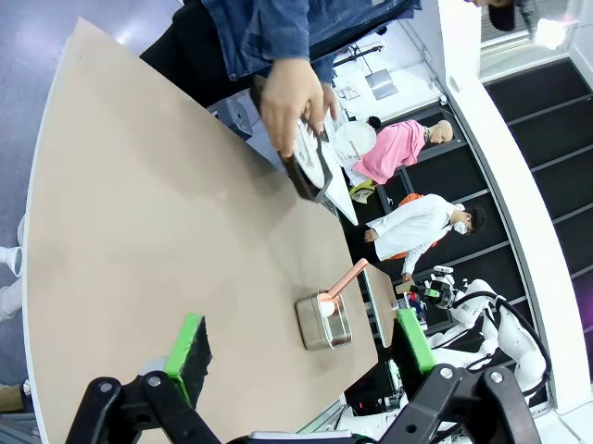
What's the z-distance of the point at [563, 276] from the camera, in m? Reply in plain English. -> The estimated depth of the point at [563, 276] from the camera is 3.179m.
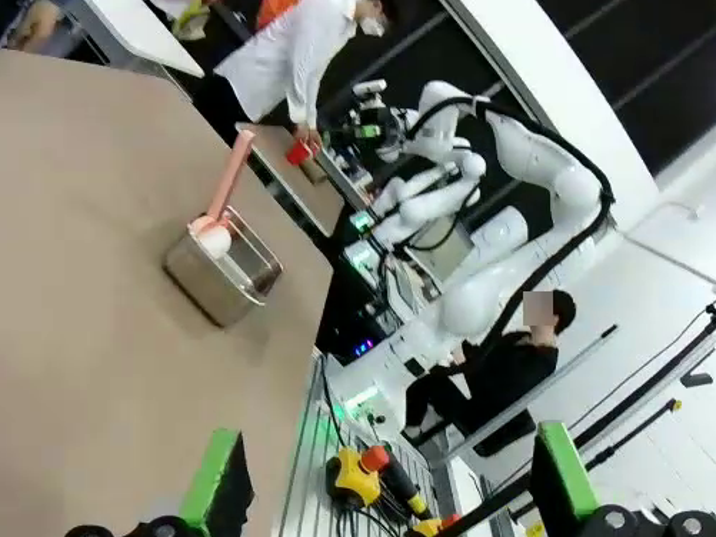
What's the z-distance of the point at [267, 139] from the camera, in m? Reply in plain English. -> The estimated depth of the point at [267, 139] from the camera is 2.409m.
